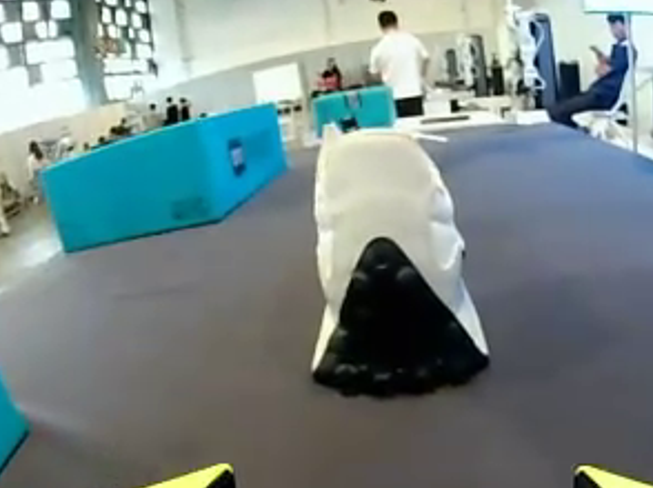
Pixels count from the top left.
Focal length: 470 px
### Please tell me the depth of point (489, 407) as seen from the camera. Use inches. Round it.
I'd estimate 8 in.

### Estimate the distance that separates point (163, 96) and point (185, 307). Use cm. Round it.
Just about 757 cm.

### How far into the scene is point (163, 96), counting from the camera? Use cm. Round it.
That's 706 cm.

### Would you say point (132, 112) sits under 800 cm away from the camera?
Yes.

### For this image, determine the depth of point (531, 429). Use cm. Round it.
Maybe 17 cm.

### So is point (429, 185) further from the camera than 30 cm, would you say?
No.

